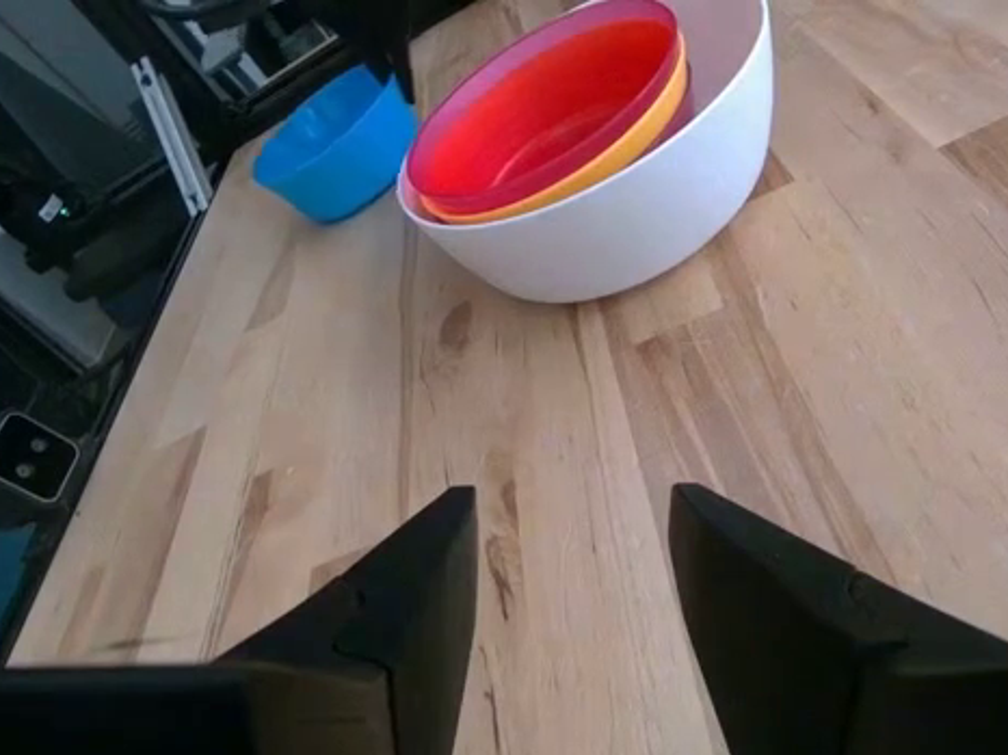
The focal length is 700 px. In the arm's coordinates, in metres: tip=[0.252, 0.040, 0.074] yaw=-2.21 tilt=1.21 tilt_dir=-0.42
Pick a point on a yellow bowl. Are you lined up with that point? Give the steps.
Yellow bowl: at (652, 130)
Spot straight below the gripper: (747, 715)
Error right in the picture: about 0.025 m, after correcting for the viewing angle (in raw pixels, the point is left of the landing spot)
Error up in the picture: about 0.168 m
Picture right, in the arm's axes = (cos(yaw), sin(yaw)) = (cos(-2.21), sin(-2.21)) = (-0.597, -0.803)
Picture up, in the arm's axes = (-sin(yaw), cos(yaw)) = (0.803, -0.597)
Move = error right * picture right + error up * picture up = 0.025 * (-0.597, -0.803) + 0.168 * (0.803, -0.597) = (0.120, -0.120) m
New position = tip + move = (0.252, 0.040) + (0.120, -0.120) = (0.372, -0.080) m
Length of the move = sqrt(0.120^2 + (-0.120)^2) = 0.170 m
Lined up (within 0.02 m)? 0.170 >= 0.02, so no
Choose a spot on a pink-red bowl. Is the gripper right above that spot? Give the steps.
Pink-red bowl: at (537, 120)
Spot straight below the gripper: (747, 715)
Error right in the picture: about -0.026 m
Error up in the picture: about 0.266 m
Picture right, in the arm's axes = (cos(yaw), sin(yaw)) = (cos(-2.21), sin(-2.21)) = (-0.597, -0.803)
Picture up, in the arm's axes = (-sin(yaw), cos(yaw)) = (0.803, -0.597)
Move = error right * picture right + error up * picture up = -0.026 * (-0.597, -0.803) + 0.266 * (0.803, -0.597) = (0.229, -0.138) m
New position = tip + move = (0.252, 0.040) + (0.229, -0.138) = (0.481, -0.098) m
Length of the move = sqrt(0.229^2 + (-0.138)^2) = 0.267 m
Lined up (within 0.02 m)? 0.267 >= 0.02, so no
